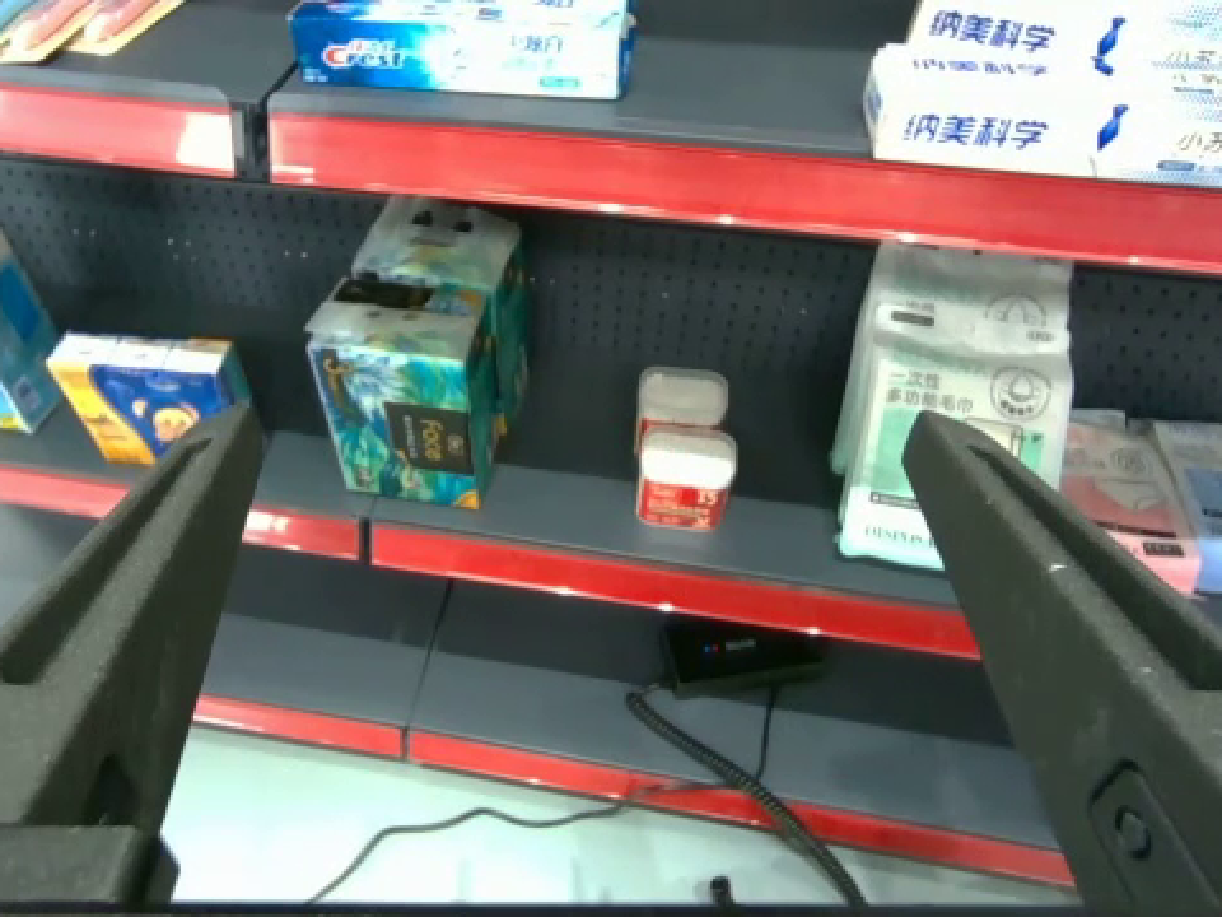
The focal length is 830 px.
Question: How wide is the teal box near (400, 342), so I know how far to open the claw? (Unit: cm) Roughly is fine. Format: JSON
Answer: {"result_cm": 14}

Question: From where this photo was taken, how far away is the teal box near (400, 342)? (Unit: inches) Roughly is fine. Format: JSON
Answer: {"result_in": 25}

